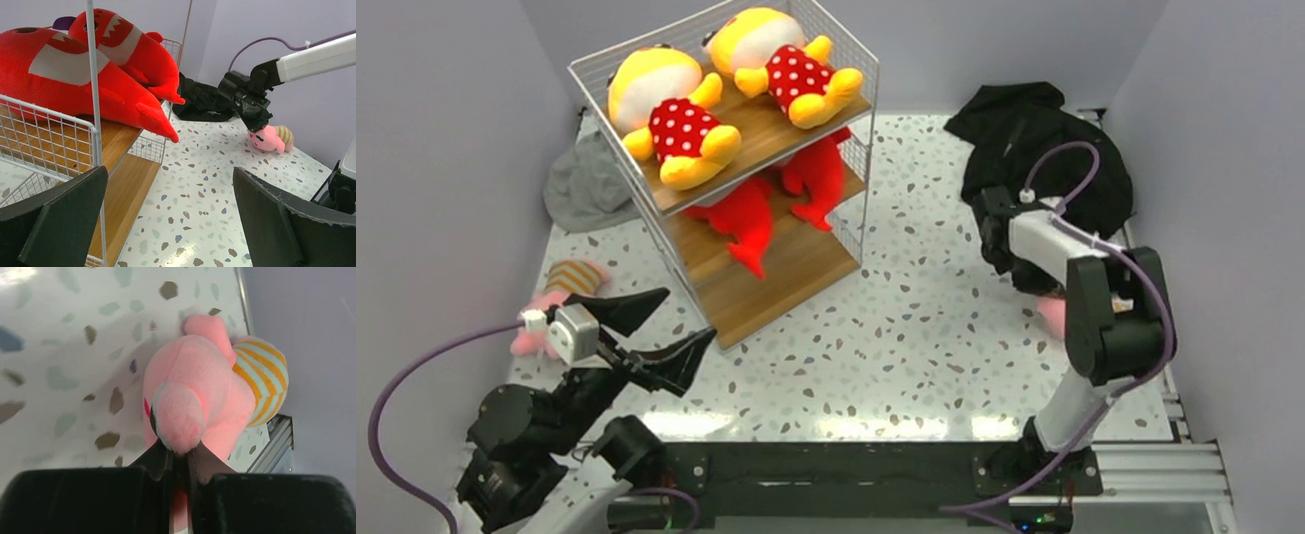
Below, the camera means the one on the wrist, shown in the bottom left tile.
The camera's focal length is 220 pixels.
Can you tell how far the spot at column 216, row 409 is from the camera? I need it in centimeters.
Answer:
about 13.3 centimeters
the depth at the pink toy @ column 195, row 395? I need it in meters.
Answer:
about 0.113 meters
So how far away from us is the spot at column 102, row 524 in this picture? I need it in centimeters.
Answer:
about 2.9 centimeters
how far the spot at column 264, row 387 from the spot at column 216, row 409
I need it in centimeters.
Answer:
about 7.4 centimeters
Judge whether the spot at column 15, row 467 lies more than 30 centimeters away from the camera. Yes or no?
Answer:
no
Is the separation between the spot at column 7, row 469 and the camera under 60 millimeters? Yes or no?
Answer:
no
